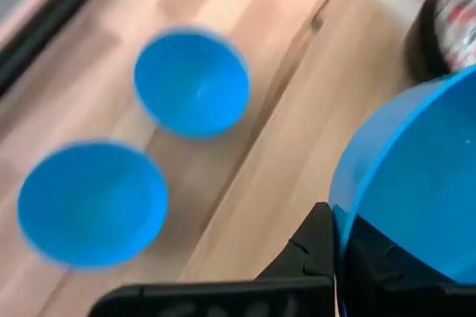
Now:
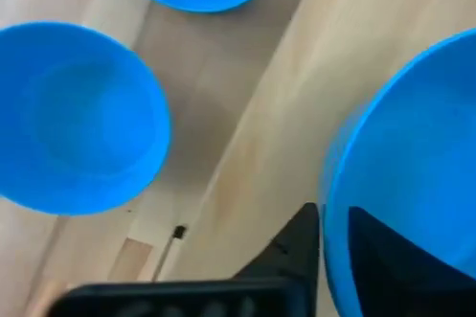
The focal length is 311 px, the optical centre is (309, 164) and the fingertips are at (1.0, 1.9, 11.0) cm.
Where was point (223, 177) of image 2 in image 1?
[213, 228]
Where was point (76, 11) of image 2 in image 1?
[106, 134]
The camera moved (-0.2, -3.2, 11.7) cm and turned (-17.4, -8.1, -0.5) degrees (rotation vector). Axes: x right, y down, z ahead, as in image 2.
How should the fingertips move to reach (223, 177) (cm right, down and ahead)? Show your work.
In image 1: (213, 228)
Lens distortion: small
Without the rotation = (213, 228) rotated by (17.4, 8.1, 0.5) degrees = (261, 131)
Shift in y = 131 - 177 = -46 px
Pixels from centre = 131 - 164 = -33 px
Depth = (focal length * move down - pixels from centre * move ahead) / shift = (311 * (-3.2) - (-33) * 11.7) / (-46) = (-995.2 - (-386.1)) / (-46) = -609.1 / (-46) = 13.2 cm
Right of the camera = (x - centre x) * depth / focal length = (223 - 309) * 13.2 / 311 = -3.7 cm
Down from the camera = (y - centre y) * depth / focal length = (177 - 164) * 13.2 / 311 = 0.6 cm
From the fingertips = (right, down, depth) - fingertips = (-3.7, 0.6, 13.2) - (1.0, 1.9, 11.0) = (-4.7, -1.3, 2.2) cm
If I closed now, would that point be between the fingertips? no
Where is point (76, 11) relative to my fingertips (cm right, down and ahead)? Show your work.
In image 1: (106, 134)
Lens distortion: small
Without the rotation = (106, 134) rotated by (17.4, 8.1, 0.5) degrees = (152, 37)
Shift in x = 152 - 76 = 76 px
Pixels from centre = 152 - 309 = -157 px
Depth = (focal length * move right - pixels from centre * move ahead) / shift = (311 * (-0.2) - (-157) * 11.7) / 76 = (-62.2 - (-1836.9)) / 76 = 1774.7 / 76 = 23.4 cm
Right of the camera ≈ -17.8 cm
Down from the camera ≈ -11.7 cm
From the fingertips = (right, down, depth) - fingertips = (-17.8, -11.7, 23.4) - (1.0, 1.9, 11.0) = (-18.8, -13.6, 12.4) cm
If I closed now, would that point be between the fingertips? no
